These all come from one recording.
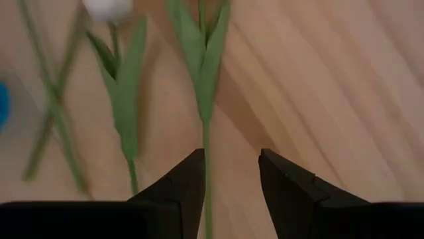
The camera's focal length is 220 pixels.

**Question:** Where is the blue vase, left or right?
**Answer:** left

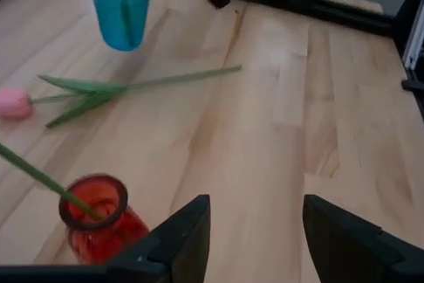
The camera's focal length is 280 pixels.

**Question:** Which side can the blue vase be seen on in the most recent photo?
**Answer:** left

